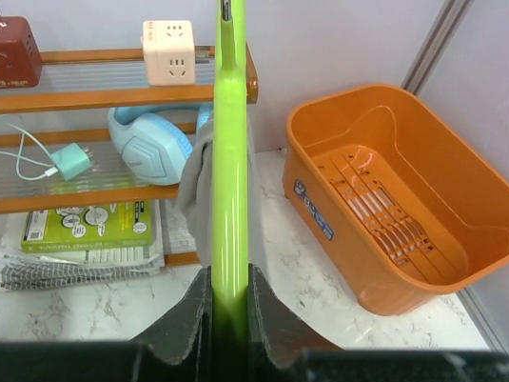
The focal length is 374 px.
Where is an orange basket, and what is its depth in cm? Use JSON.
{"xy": [384, 276], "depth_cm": 51.6}
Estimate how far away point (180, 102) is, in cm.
45.0
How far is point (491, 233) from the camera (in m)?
0.61
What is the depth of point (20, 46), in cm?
39.7
